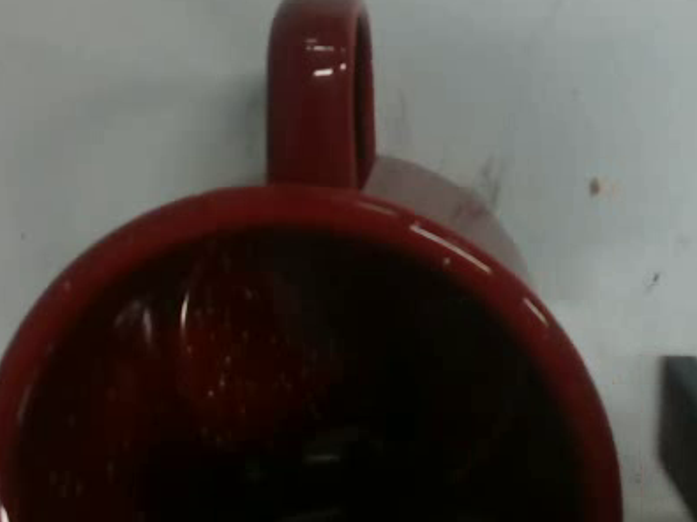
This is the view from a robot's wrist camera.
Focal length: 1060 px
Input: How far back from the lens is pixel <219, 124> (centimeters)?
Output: I'd say 24.3 centimeters.
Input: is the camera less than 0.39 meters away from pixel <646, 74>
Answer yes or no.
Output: Yes.
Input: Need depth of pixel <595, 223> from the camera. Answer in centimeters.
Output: It's about 23.8 centimeters away.
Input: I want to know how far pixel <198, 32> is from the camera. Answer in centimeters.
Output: Maybe 23.9 centimeters.
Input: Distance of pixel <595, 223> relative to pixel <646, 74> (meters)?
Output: roughly 0.034 meters
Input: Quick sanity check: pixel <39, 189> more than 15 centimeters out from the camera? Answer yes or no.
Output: Yes.
